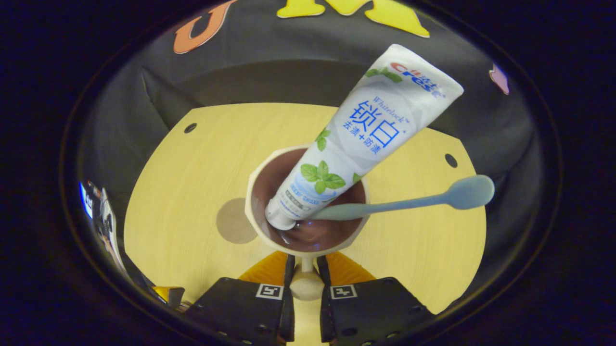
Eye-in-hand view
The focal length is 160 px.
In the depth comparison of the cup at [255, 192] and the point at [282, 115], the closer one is the cup at [255, 192].
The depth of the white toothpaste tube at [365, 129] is 6.5 cm.
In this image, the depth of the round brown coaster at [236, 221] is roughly 18.7 cm.
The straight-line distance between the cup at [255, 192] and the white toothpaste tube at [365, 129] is 7.7 cm.
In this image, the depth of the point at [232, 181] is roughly 21.5 cm.
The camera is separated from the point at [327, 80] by 36.0 cm.
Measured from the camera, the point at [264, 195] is 10.7 cm away.
